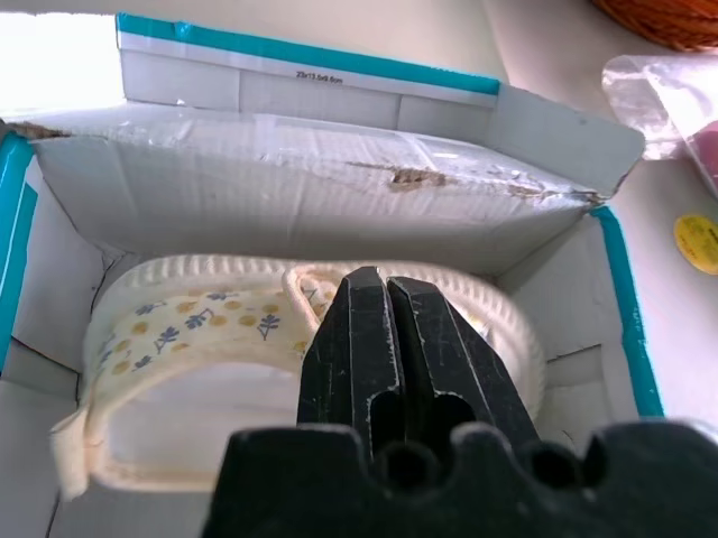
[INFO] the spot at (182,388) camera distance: 139 mm
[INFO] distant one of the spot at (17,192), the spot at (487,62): The spot at (487,62)
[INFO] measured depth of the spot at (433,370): 66 mm
